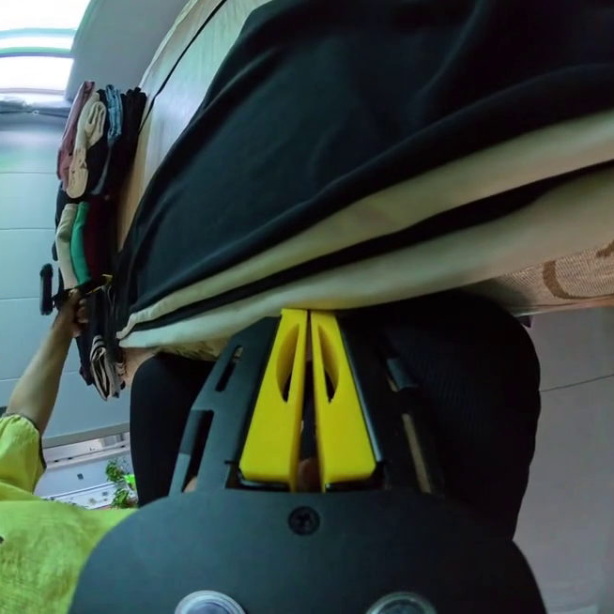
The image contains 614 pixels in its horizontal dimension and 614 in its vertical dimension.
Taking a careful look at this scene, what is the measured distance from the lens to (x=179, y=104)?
49.9 cm

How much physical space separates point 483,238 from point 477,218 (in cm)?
1.0

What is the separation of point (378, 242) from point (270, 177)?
13.2 centimetres

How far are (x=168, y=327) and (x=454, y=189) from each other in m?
0.41

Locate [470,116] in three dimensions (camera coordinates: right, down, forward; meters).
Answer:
(0.062, -0.074, 0.074)

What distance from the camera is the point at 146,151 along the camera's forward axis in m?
0.68

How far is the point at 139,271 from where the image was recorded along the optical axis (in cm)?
55.5

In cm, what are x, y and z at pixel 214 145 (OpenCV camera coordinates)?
(-12.1, -21.1, 29.7)

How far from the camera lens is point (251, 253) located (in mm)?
191

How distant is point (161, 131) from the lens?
579 mm

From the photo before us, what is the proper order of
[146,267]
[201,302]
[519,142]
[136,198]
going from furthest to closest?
[136,198]
[146,267]
[201,302]
[519,142]

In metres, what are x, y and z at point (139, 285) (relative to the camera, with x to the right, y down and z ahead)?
(-0.401, -0.055, 0.556)

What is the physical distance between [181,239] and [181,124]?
1.083 feet

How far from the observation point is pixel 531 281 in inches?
5.08

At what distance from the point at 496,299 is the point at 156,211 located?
561 millimetres

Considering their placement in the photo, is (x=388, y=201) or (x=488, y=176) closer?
(x=488, y=176)

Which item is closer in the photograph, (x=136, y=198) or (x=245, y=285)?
(x=245, y=285)

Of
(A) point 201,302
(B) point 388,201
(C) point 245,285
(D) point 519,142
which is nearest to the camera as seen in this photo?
(D) point 519,142

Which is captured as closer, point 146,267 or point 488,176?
point 488,176

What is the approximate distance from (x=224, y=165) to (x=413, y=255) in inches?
9.96

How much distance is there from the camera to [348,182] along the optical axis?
11.6 centimetres

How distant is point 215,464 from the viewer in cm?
5.9

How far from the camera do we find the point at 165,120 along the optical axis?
1.861 ft
